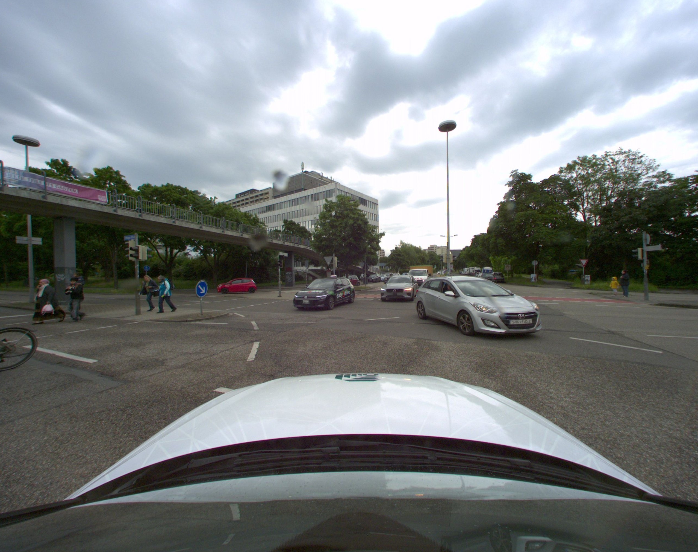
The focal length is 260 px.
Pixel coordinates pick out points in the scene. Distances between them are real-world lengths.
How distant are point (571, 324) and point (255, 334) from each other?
907cm

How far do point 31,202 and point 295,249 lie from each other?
23366 millimetres

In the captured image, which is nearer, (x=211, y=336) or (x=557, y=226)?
(x=211, y=336)

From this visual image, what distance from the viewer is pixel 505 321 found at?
19.7ft

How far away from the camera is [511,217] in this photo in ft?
109

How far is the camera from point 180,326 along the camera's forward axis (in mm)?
8425

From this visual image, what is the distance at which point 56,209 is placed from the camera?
14354 millimetres

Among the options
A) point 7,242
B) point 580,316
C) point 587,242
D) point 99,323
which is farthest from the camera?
point 7,242

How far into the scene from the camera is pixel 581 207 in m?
31.1

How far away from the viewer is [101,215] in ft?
51.9

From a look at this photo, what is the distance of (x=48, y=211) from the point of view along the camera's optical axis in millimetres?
14184

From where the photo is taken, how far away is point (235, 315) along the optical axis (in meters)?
10.7

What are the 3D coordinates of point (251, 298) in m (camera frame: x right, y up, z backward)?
(-7.19, -1.60, -19.71)

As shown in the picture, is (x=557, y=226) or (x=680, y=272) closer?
(x=680, y=272)

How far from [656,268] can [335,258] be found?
100ft

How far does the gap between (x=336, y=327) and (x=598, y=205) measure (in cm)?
3955

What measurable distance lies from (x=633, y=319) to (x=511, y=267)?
37.7m

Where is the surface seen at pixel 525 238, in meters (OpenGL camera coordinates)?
(21.68, 4.53, -32.09)

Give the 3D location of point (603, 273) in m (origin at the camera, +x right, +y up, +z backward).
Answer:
(30.49, 0.30, -31.23)

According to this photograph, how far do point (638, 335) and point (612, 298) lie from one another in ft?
41.6

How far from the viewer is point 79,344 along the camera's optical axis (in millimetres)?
6382

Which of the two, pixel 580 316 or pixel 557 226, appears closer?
pixel 580 316

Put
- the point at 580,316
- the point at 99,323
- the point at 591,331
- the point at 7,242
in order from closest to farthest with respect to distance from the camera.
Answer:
the point at 591,331, the point at 580,316, the point at 99,323, the point at 7,242
